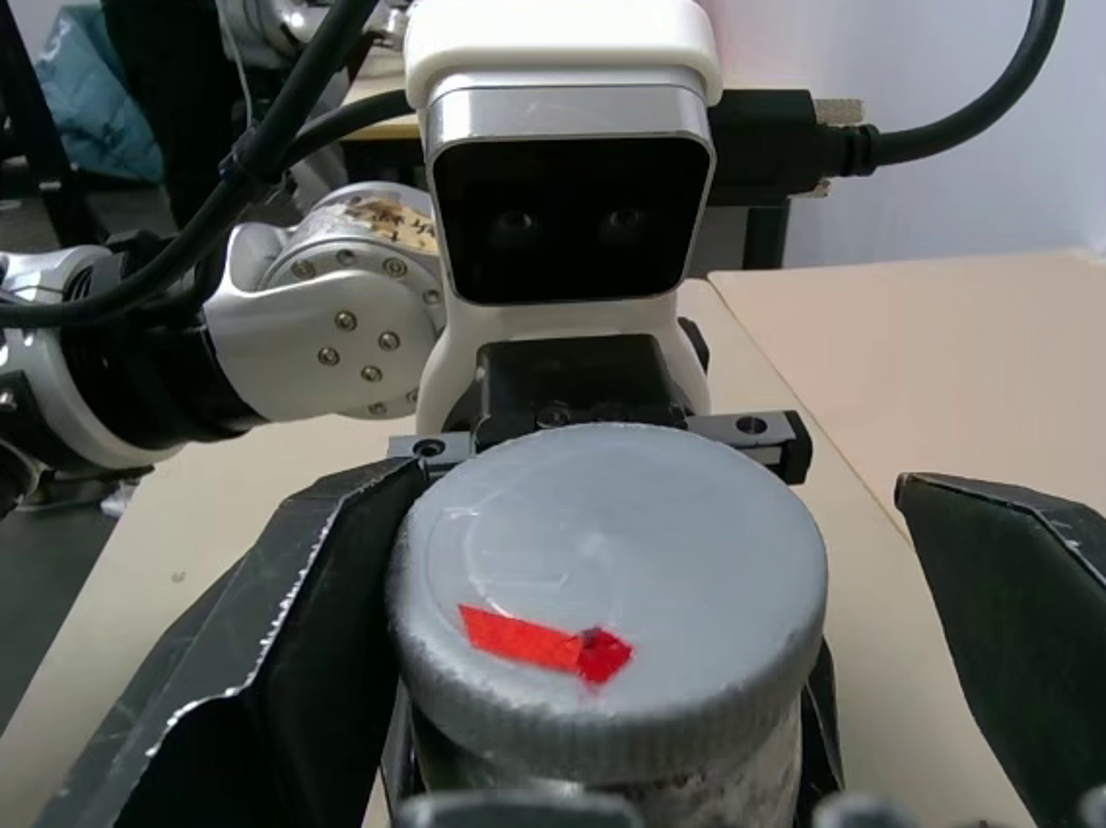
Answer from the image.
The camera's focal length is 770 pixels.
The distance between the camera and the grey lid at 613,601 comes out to 72 mm.
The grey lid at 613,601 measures 41 mm across.
